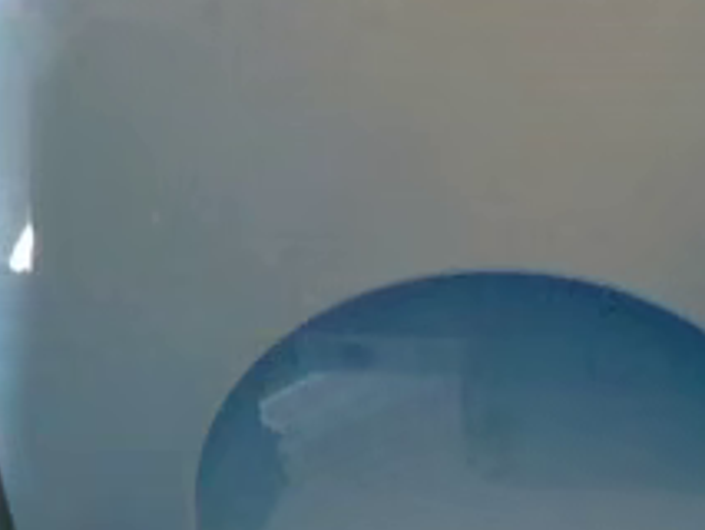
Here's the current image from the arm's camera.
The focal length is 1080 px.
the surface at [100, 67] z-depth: 6.6 centimetres.
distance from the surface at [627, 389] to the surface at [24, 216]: 4.0 centimetres.
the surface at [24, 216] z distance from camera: 7.1 centimetres.
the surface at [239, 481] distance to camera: 7.8 centimetres.
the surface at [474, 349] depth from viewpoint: 7.0 centimetres.
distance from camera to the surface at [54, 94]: 6.7 centimetres.
